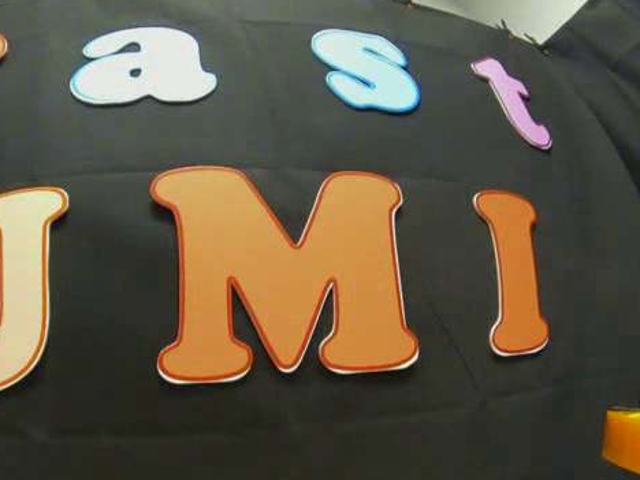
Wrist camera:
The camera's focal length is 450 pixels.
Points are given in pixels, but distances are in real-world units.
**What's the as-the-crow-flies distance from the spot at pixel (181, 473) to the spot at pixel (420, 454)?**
36.7 cm.

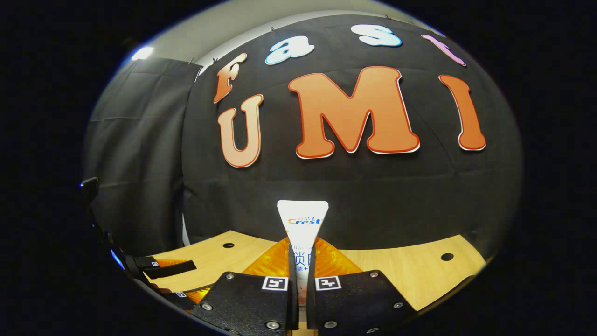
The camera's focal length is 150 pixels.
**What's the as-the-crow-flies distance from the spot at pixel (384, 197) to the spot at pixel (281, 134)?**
35.6 cm.

